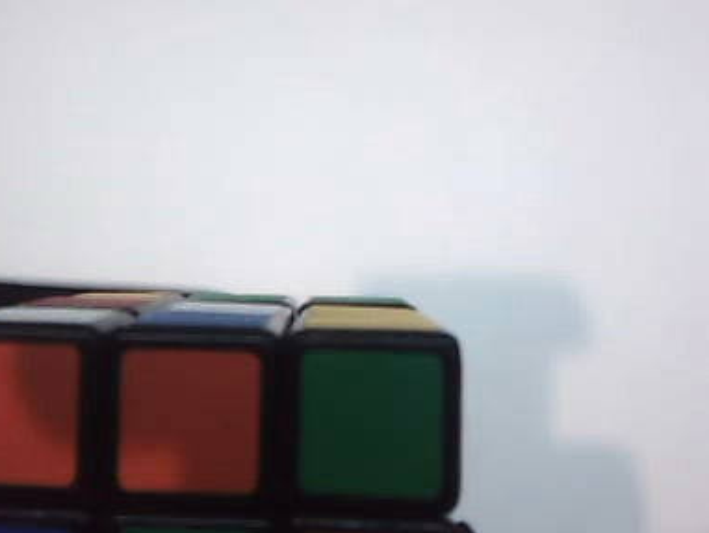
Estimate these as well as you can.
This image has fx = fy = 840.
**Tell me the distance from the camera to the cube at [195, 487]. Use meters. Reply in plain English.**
It's roughly 0.087 metres from the lens.

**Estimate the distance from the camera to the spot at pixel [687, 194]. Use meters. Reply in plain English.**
Maybe 0.349 metres.

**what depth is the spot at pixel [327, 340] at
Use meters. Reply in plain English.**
It's 0.089 metres away.

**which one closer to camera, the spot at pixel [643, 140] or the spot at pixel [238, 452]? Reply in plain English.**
That would be the spot at pixel [238, 452].

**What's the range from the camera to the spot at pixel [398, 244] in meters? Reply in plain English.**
It's about 0.346 metres away.

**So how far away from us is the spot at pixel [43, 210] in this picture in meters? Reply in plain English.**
Maybe 0.353 metres.

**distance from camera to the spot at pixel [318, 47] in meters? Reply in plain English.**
Somewhere near 0.369 metres.

